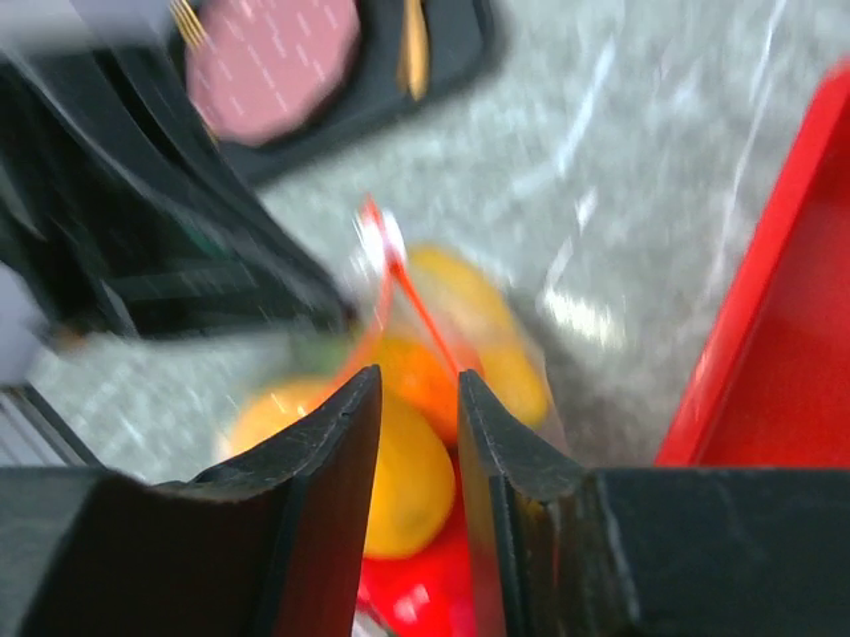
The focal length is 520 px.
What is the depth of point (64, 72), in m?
0.15
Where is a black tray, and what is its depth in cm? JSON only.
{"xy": [369, 100], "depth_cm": 45.4}
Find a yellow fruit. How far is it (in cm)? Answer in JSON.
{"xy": [511, 377], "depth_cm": 26.0}
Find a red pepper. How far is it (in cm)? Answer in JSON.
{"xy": [420, 596], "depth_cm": 19.0}
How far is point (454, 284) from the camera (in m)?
0.28
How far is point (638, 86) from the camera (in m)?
0.36
